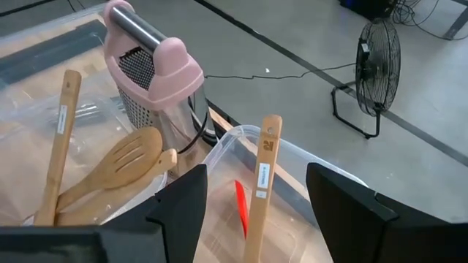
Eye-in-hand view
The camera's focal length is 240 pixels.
Q1. How far left/right, up/down and in/out from the fingertips is the wooden spatula at pixel (263, 183)? Roughly is fine.
A1. Head 2 centimeters right, 10 centimeters down and 14 centimeters forward.

